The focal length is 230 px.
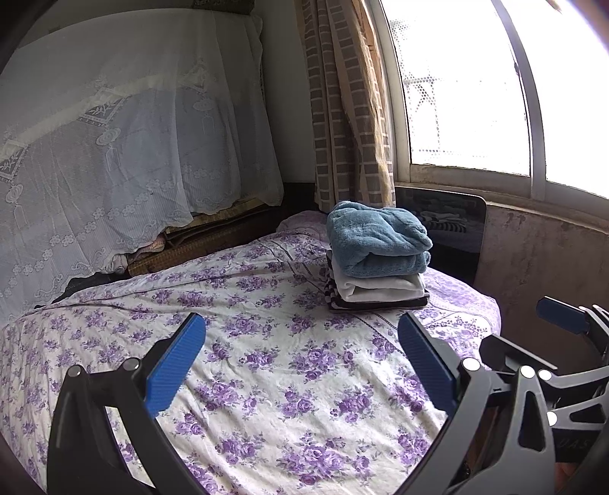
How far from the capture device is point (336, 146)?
2.230 ft

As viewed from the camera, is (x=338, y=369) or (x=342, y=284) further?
(x=342, y=284)

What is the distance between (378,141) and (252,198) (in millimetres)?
566

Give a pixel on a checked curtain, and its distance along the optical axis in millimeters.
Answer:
(343,107), 629 millimeters

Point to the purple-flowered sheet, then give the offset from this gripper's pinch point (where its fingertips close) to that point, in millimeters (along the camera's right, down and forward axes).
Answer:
[267,362], offset (-52, 145, 206)

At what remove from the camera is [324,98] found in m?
0.638

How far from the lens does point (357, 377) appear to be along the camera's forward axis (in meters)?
0.287

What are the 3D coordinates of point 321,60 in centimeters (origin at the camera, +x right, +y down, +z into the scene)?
(7.3, -62.2, 58.5)

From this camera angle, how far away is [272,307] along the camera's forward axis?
470mm

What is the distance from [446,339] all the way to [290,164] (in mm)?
934

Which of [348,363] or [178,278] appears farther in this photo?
[178,278]

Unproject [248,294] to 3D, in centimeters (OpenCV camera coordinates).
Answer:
(-11.8, 10.7, 52.4)

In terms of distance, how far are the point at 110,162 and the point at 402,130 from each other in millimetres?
1062

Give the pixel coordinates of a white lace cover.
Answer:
[114,152]

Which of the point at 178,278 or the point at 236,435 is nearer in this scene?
the point at 236,435

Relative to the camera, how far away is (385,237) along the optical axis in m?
0.373

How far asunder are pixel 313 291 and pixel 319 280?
54 mm

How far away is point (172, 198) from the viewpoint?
708 millimetres

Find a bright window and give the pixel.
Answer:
(476, 84)

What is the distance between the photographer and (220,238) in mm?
877

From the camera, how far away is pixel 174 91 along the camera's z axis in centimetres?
62.9
